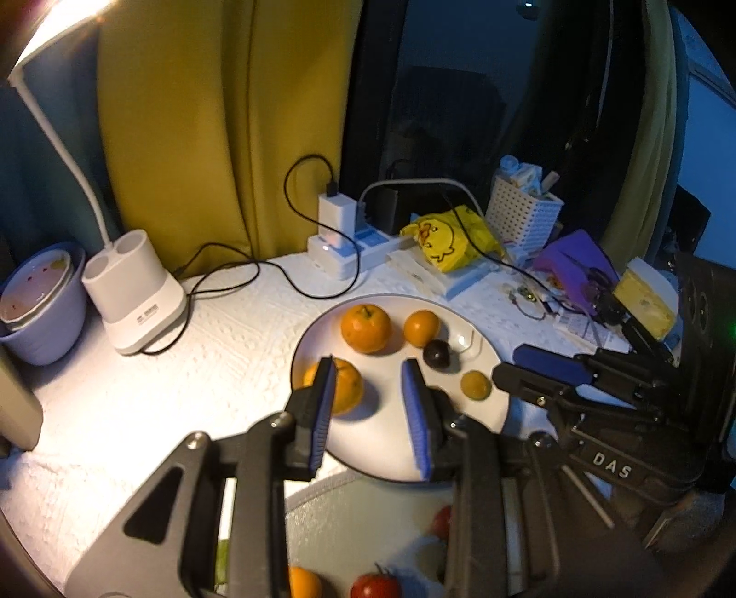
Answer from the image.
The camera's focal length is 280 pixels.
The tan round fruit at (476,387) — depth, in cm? 21.3 cm.
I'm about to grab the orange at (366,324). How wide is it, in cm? 4.3 cm.
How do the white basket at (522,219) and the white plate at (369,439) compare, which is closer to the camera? The white plate.
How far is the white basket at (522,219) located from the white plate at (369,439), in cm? 37.9 cm.
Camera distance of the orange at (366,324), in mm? 233 mm.
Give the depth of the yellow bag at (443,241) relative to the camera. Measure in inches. 12.9 in.
